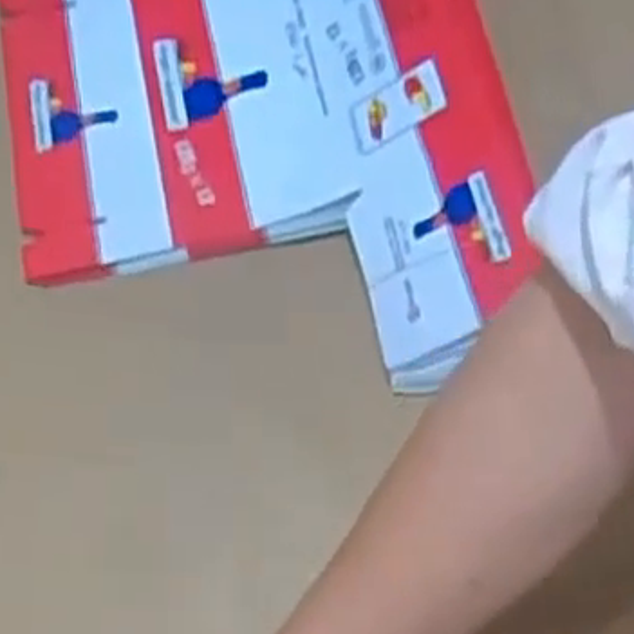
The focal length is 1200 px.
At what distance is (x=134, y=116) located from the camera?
30.09 inches

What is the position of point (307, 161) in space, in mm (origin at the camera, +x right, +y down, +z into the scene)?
(-5, -94, 722)

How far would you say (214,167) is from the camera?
0.745m

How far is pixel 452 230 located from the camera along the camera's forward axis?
65.0 centimetres

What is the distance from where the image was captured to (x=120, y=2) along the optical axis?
809mm

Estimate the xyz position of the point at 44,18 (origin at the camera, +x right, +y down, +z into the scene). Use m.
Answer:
(-0.177, -0.196, 0.807)

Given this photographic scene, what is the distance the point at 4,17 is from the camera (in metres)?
0.808

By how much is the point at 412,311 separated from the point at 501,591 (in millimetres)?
224

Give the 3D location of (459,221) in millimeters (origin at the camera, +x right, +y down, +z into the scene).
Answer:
(78, -53, 650)

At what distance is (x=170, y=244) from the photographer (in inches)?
28.26

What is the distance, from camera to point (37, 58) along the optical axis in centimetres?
79.0

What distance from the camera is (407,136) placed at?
2.255 ft

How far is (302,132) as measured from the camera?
734 millimetres
